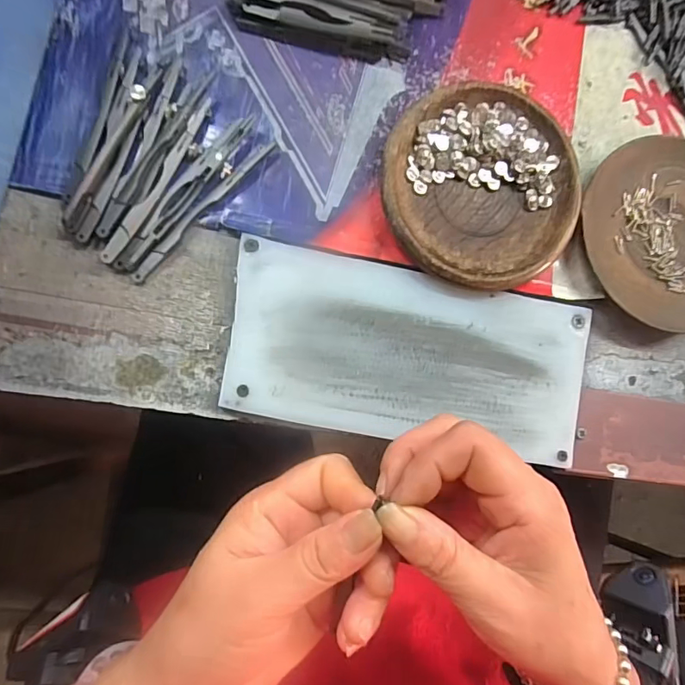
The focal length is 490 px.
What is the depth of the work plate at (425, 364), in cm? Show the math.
Opposite edges: (231, 324), (580, 390)
True size ≈ 19.5 cm
Apparent size = √((580 − 231)² + (390 − 324)²) = 355 px
Distance = focal length × true size / apparent size = 490 × 19.5 / 355 = 26.9 cm
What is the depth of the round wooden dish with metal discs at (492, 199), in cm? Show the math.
Opposite edges: (479, 82), (479, 291)
True size ≈ 11.8 cm
Apparent size = 291 − 82 = 209 px
Distance = focal length × true size / apparent size = 490 × 11.8 / 209 = 27.7 cm
